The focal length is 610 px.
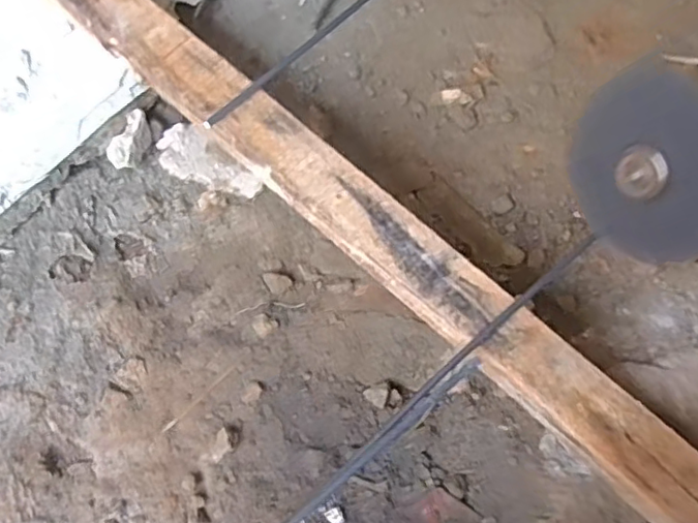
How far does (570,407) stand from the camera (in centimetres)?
50.0

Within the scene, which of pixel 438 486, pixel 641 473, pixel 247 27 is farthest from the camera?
pixel 247 27

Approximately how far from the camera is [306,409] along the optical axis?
1.829 feet

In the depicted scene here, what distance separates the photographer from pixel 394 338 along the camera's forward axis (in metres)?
0.59

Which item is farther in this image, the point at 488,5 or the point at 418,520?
the point at 488,5

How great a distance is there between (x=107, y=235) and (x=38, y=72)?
176mm

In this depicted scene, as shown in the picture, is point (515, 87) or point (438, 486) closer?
point (438, 486)

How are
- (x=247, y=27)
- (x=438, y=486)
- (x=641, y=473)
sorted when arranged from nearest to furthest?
(x=641, y=473) → (x=438, y=486) → (x=247, y=27)

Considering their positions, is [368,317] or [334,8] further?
[334,8]

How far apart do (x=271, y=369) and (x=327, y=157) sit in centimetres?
19.9

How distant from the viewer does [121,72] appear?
59.9 cm

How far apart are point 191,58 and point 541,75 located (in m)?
0.38

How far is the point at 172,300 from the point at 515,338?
0.998 ft

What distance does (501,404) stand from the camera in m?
0.57

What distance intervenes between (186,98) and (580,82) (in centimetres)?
43.2

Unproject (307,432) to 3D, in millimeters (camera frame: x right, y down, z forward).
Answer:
(-40, 158, 551)

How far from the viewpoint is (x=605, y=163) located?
1.240 ft

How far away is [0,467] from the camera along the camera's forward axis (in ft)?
1.57

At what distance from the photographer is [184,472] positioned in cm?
52.7

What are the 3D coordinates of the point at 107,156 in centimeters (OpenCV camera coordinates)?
(-23.7, -10.2, 57.4)

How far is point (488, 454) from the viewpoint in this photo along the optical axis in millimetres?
557

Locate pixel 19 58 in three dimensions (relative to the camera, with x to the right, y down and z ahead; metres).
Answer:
(-0.327, -0.201, 0.576)

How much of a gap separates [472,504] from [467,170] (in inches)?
13.13
